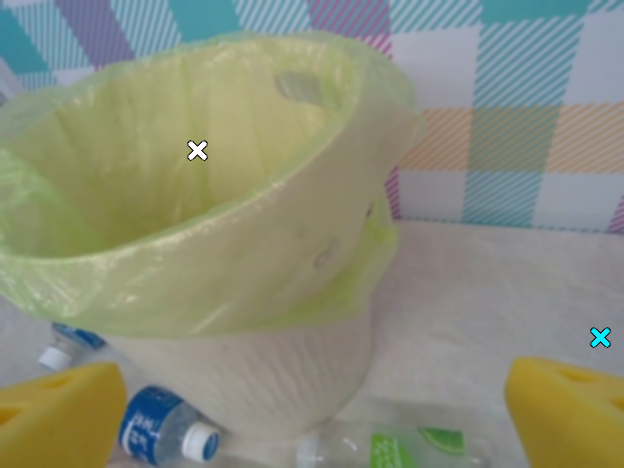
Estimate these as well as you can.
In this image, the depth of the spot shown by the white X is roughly 15.1 in.
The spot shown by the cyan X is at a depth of 15.2 in.
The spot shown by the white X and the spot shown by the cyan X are 17.7 in apart.
